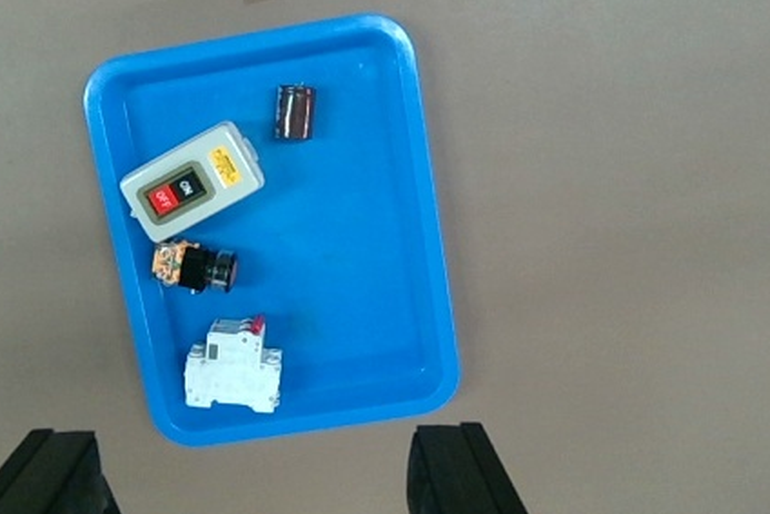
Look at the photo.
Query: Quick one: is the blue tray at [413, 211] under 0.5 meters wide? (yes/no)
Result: yes
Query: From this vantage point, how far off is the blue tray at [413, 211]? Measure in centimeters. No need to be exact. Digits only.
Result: 58
